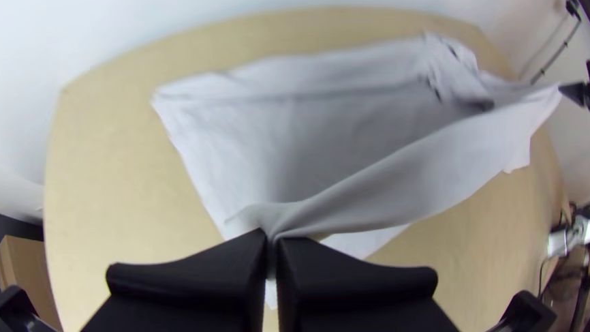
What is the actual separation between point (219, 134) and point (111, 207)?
16.8cm

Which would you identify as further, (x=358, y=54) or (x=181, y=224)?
(x=358, y=54)

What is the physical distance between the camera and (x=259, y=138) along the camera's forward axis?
0.27 m

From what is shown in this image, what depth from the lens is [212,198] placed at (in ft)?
0.79

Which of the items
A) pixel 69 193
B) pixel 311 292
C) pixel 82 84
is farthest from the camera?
pixel 82 84

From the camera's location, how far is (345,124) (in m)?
0.29

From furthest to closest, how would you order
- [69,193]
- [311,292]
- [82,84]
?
[82,84]
[69,193]
[311,292]

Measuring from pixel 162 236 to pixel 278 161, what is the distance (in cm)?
15.6

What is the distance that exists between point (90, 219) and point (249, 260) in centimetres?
29.1

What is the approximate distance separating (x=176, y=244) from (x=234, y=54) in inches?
10.98

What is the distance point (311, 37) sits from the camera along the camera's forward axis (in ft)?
1.17

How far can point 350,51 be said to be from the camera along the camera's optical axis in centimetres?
34.2

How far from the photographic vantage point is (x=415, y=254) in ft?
0.79

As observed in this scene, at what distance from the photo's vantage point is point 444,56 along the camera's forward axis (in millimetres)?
371

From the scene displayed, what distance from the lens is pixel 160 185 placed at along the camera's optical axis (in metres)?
0.24

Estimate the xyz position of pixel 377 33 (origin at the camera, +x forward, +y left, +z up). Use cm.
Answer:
(38.7, -16.7, 25.8)

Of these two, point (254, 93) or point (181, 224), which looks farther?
point (254, 93)

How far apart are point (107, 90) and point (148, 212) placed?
23.7 cm

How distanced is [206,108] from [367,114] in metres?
0.21

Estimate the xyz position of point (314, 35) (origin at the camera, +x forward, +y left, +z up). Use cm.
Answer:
(35.9, -3.8, 22.4)

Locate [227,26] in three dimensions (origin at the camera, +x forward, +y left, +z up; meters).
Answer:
(0.352, 0.114, 0.250)

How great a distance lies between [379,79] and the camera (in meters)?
0.32
